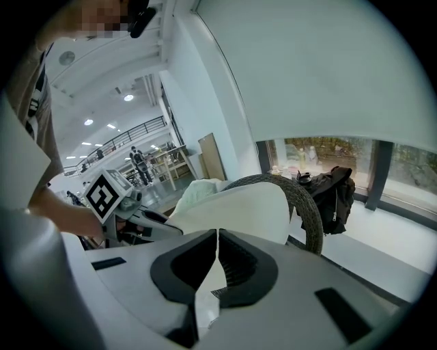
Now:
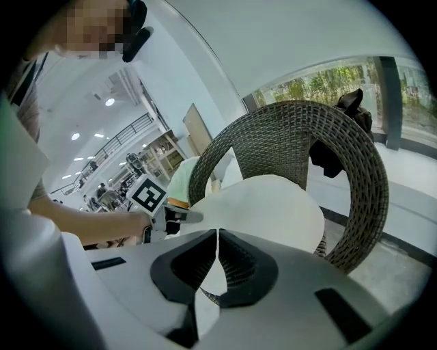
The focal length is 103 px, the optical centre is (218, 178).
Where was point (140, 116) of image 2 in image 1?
[154, 117]
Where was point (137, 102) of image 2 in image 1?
[154, 104]
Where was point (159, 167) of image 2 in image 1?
[165, 173]
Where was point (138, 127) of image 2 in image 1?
[150, 127]
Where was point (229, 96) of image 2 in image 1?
[245, 137]
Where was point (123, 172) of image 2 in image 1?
[127, 167]
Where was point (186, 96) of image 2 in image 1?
[207, 124]
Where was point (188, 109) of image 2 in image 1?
[206, 134]
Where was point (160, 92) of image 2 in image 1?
[180, 107]
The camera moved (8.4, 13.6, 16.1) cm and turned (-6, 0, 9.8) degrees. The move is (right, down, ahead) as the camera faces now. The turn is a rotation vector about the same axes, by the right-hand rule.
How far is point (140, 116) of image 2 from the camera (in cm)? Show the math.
Same point in image 1: (154, 117)
Lens distortion: too large to triangulate
Estimated depth ≈ 469.1 cm
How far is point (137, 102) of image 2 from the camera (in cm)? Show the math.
Same point in image 1: (154, 104)
Lens distortion: too large to triangulate
Estimated depth ≈ 433.7 cm
